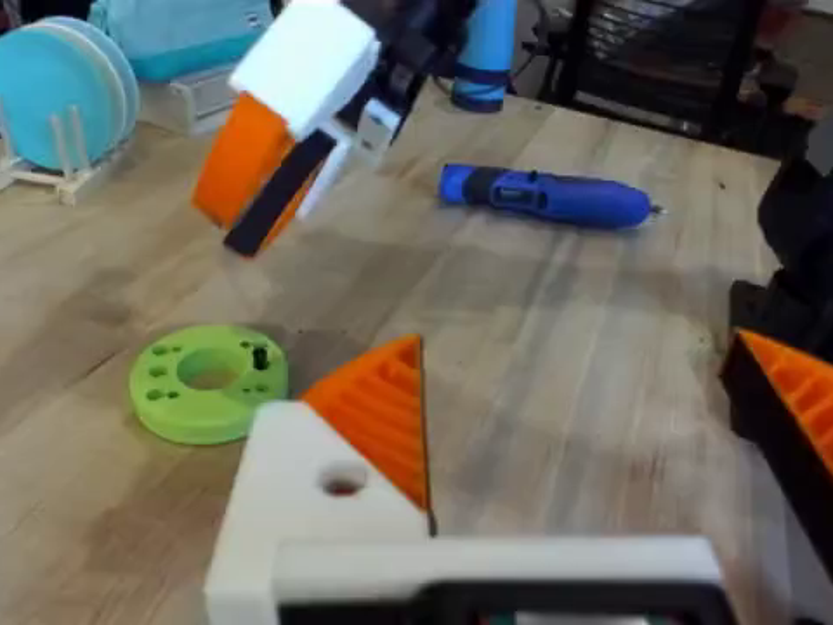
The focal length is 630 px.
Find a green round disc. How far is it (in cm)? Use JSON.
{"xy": [209, 372], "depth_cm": 39.2}
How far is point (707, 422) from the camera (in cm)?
41.9
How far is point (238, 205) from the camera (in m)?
0.28
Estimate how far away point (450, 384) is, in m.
0.42
